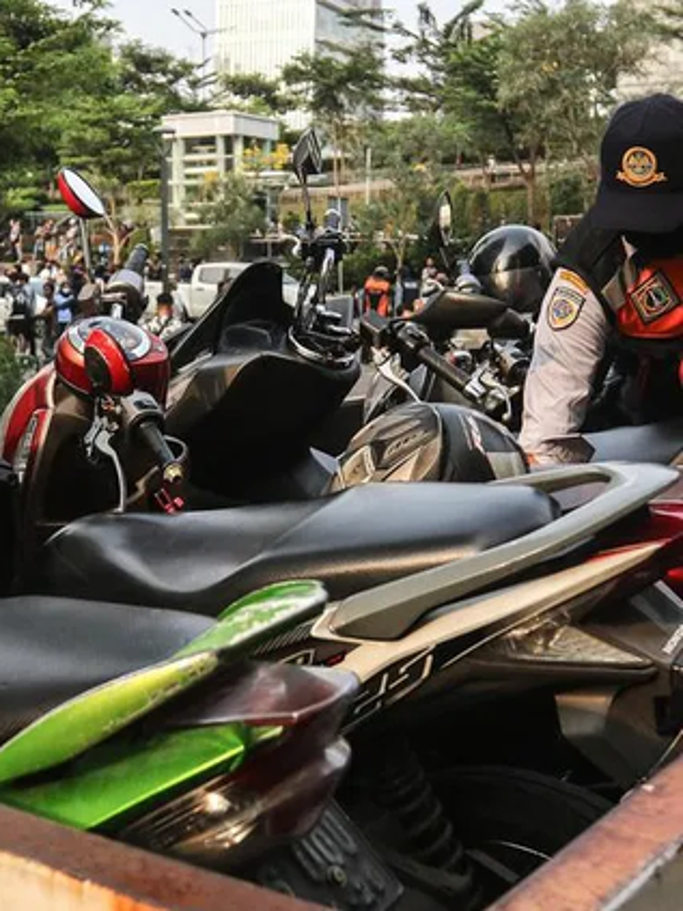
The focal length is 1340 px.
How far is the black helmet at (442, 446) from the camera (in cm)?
267.0
